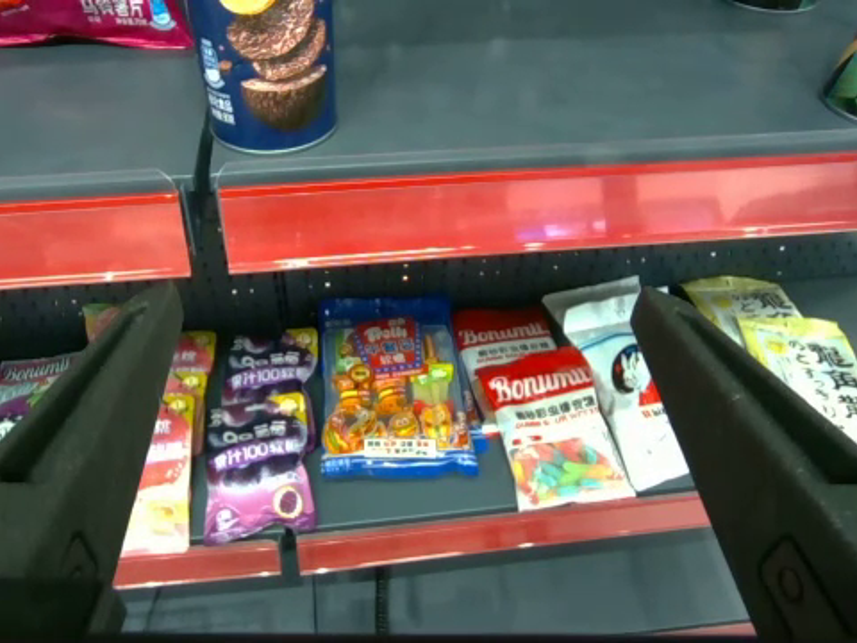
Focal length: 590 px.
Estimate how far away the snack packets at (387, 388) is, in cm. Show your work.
Physical span: about 15.2 cm
Edges: (325, 388), (461, 388)
Span in pixels = 461 - 325 = 136 px
Distance = focal length * physical span / span in pixels = 590 * 15.2 / 136 = 65.9 cm
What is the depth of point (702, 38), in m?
0.385
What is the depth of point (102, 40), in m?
0.378
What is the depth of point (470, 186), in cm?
27.5
